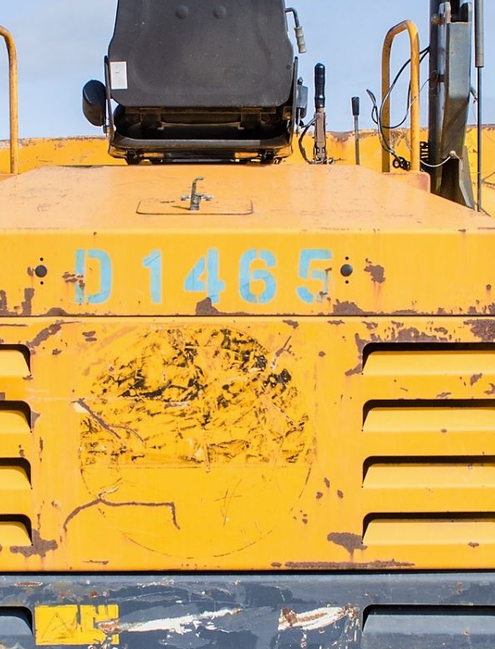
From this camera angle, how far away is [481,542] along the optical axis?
9.87 feet

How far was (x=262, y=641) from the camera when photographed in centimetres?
300

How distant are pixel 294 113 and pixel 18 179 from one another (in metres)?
1.07

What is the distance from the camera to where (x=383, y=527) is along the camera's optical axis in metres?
3.01

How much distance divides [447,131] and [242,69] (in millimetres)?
764

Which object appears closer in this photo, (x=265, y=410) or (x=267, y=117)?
(x=265, y=410)

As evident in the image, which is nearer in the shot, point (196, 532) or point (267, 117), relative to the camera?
point (196, 532)

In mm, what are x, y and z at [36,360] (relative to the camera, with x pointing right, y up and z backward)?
(-454, -77, -2937)

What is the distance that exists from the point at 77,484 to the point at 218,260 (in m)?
0.57

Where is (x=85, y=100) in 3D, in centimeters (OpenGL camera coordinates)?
(-56, 78, -472)

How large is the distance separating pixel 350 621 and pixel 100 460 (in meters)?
0.65

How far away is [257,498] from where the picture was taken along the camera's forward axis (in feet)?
9.76

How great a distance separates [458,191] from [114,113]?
123 centimetres

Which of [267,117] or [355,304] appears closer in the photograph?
[355,304]

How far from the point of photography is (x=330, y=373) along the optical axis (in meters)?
2.96

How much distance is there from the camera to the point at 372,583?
9.86ft

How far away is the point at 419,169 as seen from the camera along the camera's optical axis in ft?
13.9

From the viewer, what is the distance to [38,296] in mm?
2936

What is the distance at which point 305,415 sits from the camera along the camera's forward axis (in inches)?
117

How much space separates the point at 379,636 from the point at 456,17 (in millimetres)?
1807

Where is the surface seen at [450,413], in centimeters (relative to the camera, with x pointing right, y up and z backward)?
(44, -19, -300)
